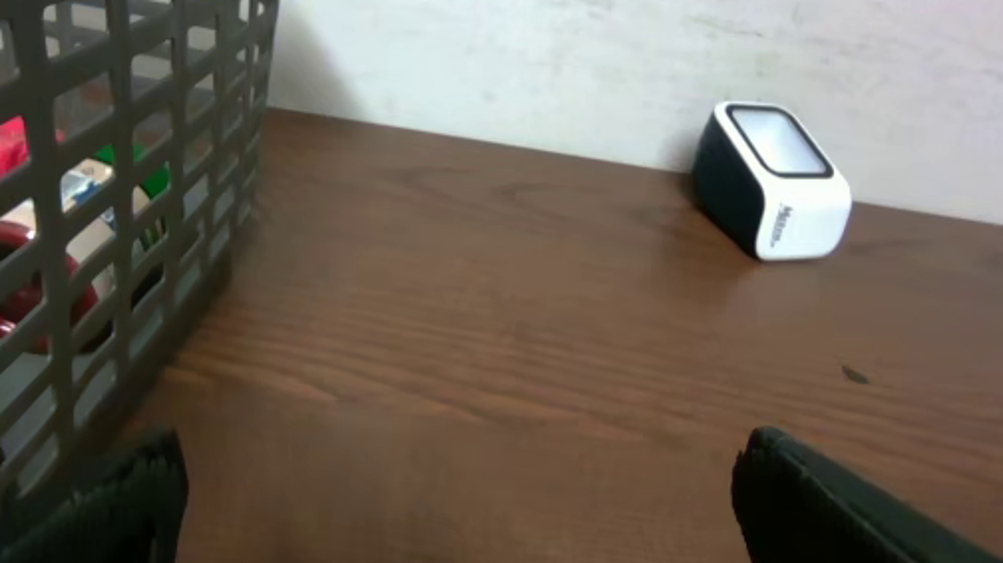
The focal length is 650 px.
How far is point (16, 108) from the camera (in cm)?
14.6
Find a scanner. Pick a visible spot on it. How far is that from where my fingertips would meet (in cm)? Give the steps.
Where the fingertips would meet: at (450, 462), depth ≈ 9.5 cm
Scanner: at (773, 180), depth ≈ 48.1 cm
Ahead = object depth − fingertip depth = 48.1 − 9.5 = 38.6 cm
Right of the fingertips ≈ 23.7 cm
Down from the fingertips ≈ -7.4 cm
Distance = √(ahead² + right² + down²) = √(38.6² + 23.7² + (-7.4)²) = 45.9 cm
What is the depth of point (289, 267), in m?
0.403
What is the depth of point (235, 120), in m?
0.313
